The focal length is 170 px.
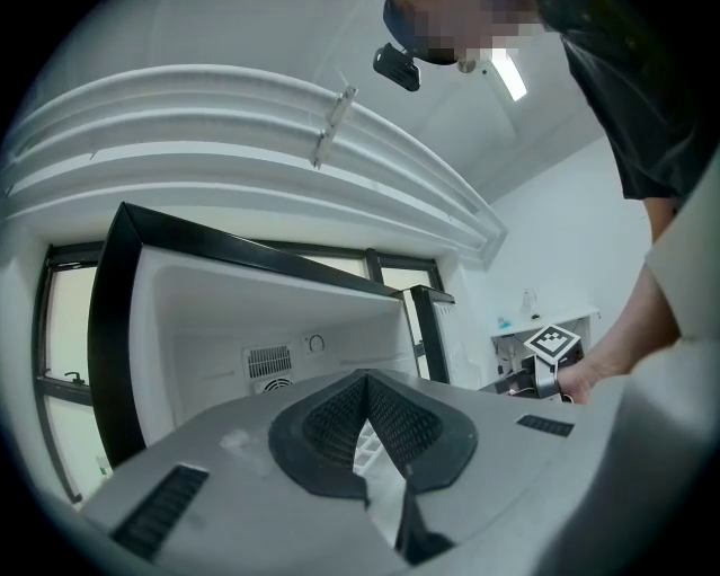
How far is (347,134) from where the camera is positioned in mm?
648

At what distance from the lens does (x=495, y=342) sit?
1.694 m

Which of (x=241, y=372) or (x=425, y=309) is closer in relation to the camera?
(x=241, y=372)

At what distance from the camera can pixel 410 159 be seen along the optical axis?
837mm

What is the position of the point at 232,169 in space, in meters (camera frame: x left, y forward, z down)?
(0.655, 0.649, -0.606)

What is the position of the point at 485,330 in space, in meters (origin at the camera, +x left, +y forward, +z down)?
(-1.399, 1.625, 0.483)

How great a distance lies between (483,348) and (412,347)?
1.759 meters

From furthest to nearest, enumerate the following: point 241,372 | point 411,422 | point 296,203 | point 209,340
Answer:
point 296,203 → point 241,372 → point 209,340 → point 411,422

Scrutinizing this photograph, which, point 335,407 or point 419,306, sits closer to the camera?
point 335,407

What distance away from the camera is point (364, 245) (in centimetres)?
129.1

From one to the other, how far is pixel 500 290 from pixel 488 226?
36.24 inches

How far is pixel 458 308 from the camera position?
164.1cm

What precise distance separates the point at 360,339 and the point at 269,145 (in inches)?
34.71

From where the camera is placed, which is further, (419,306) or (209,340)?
(419,306)

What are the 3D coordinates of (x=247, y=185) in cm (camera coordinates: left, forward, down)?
(59.4, 72.2, -53.9)

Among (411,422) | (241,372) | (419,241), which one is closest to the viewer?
(411,422)

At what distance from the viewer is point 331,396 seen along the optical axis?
0.250 feet

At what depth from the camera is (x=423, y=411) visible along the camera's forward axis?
62 millimetres

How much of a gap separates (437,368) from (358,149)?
3.248 feet

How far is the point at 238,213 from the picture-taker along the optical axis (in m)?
0.702

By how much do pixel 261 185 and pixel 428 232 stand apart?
1.402m

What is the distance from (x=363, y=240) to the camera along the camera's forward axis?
4.050 ft

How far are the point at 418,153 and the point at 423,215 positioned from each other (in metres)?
0.657
